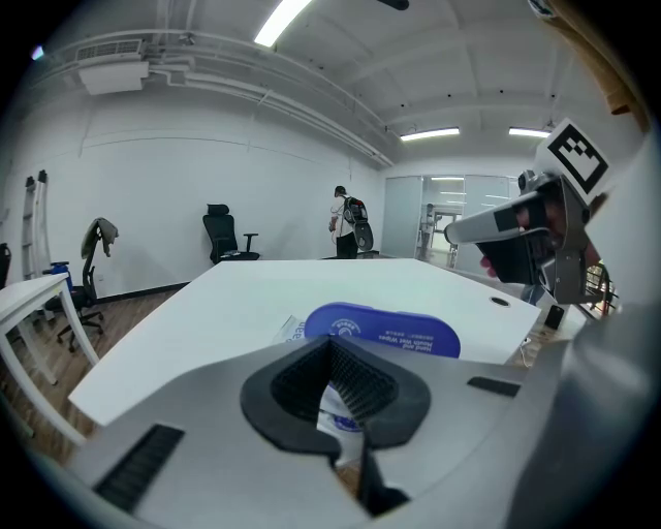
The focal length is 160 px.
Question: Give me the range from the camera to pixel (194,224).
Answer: 168.9 cm

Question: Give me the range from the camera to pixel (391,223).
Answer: 449.4 cm

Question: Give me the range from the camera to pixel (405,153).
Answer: 373.9 cm

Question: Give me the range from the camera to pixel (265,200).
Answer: 235.0 cm

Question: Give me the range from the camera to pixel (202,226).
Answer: 177.7 cm

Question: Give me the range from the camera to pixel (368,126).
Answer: 289.2 cm

